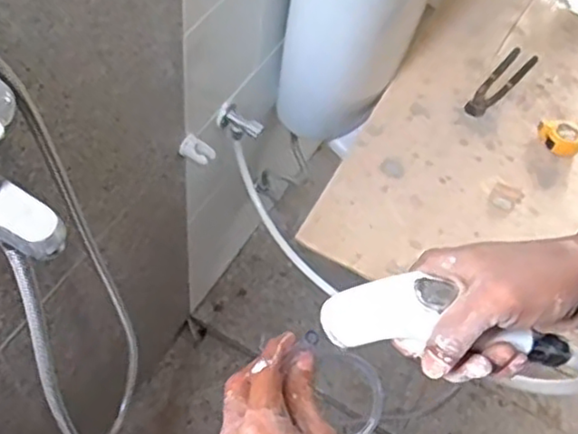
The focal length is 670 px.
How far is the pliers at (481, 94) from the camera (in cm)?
129.7
